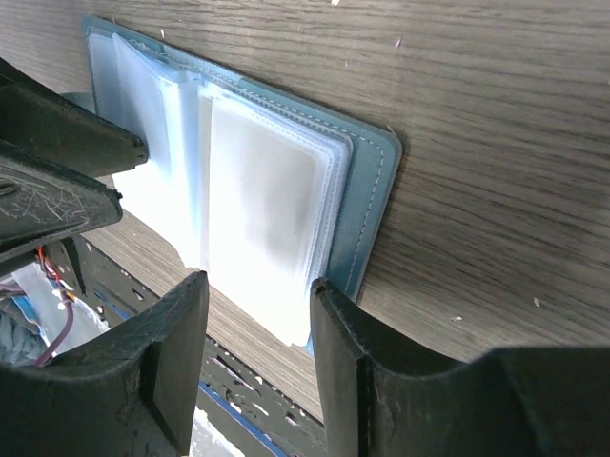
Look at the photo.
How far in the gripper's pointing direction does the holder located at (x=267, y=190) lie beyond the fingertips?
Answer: 0.019 m
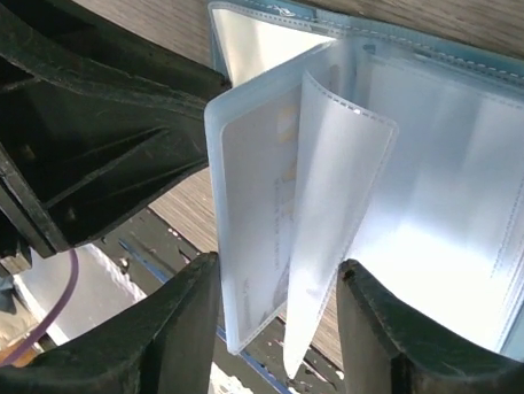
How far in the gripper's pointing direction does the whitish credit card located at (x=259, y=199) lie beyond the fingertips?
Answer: 0.009 m
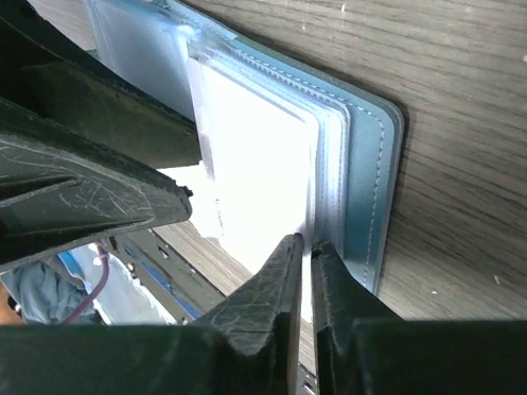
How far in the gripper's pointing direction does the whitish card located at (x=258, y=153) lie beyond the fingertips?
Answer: 0.021 m
